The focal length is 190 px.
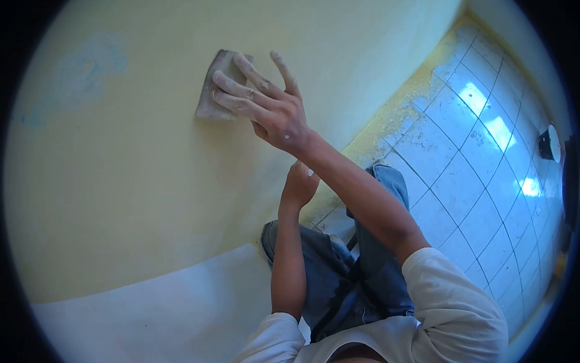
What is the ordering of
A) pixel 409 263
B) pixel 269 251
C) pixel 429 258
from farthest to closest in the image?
pixel 269 251, pixel 409 263, pixel 429 258

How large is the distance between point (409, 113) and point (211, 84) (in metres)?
1.016

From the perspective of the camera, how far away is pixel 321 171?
0.311 meters

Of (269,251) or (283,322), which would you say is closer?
(283,322)

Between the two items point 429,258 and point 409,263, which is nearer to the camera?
point 429,258

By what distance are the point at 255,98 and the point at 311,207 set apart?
867 millimetres

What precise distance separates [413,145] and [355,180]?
2.591 feet

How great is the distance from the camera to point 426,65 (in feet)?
2.455

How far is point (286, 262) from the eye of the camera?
1.233 feet

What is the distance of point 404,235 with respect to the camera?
253mm

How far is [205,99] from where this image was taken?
219mm

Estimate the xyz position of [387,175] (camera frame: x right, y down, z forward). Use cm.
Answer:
(22.0, -1.4, 38.6)

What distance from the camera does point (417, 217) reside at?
0.797 meters

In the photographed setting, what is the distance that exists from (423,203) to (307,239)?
0.731 metres

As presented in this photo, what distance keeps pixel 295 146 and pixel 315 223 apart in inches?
31.58

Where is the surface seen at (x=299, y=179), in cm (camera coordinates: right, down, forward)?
(1.9, -0.4, 39.8)

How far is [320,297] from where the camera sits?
0.395 m

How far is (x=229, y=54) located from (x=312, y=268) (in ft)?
1.518

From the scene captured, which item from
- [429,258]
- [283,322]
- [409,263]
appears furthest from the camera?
[283,322]

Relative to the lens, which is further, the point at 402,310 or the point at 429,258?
the point at 402,310

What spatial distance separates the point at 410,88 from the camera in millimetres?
820

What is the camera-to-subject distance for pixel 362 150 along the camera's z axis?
92.7 cm

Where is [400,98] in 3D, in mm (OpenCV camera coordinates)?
(622, -471, 849)
